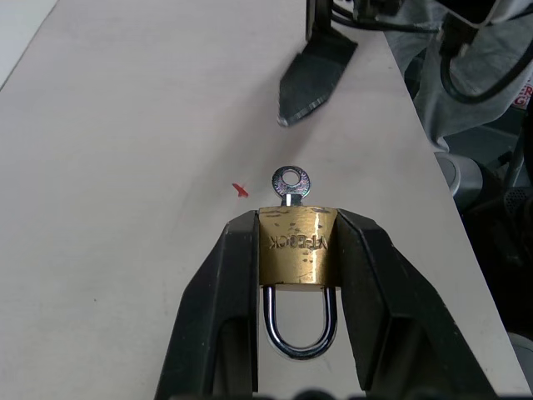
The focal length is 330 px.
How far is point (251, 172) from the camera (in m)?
0.24
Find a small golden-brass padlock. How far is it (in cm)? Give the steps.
Position in the image: (296, 235)
Edges: (299, 206), (299, 283)
Apparent span = 283 - 206 = 77 px
True span ≈ 2.2 cm
Distance from the camera = focal length · true span / apparent span = 330 · 2.2 / 77 = 9.4 cm
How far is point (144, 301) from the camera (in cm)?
18.7
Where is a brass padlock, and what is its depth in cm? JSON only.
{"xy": [298, 253], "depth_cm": 8.9}
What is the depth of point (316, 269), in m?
0.09
